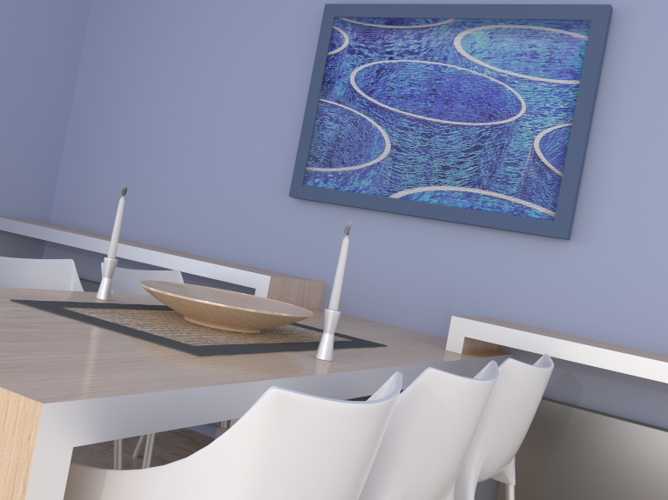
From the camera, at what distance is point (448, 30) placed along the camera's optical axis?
3237 millimetres

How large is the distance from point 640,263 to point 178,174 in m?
2.23

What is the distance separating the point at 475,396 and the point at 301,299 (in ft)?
5.61

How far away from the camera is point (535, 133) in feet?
9.94

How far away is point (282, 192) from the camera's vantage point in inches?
143

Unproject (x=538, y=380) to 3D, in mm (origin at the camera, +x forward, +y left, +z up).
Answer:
(2180, -570, -364)

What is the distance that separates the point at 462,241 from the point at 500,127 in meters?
0.48

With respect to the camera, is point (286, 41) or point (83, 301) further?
point (286, 41)

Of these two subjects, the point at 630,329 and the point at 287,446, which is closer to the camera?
the point at 287,446

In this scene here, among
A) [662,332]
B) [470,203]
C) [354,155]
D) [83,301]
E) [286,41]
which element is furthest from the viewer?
[286,41]

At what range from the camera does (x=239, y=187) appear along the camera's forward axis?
375 centimetres

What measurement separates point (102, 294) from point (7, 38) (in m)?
2.29

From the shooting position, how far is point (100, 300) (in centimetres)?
223

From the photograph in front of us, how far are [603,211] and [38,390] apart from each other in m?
2.39

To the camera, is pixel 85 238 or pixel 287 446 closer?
pixel 287 446

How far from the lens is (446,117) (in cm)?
321

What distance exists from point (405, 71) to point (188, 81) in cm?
124

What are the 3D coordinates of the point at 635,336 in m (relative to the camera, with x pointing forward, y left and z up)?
(2.86, -1.10, -0.31)

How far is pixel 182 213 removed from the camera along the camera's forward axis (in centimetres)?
390

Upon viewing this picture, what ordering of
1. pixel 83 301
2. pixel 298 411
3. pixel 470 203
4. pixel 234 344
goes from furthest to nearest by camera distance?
pixel 470 203, pixel 83 301, pixel 234 344, pixel 298 411

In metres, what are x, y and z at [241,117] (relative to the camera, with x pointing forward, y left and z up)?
(3.78, 0.45, 0.65)

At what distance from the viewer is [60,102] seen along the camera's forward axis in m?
4.27

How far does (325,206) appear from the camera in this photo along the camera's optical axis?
11.5 feet
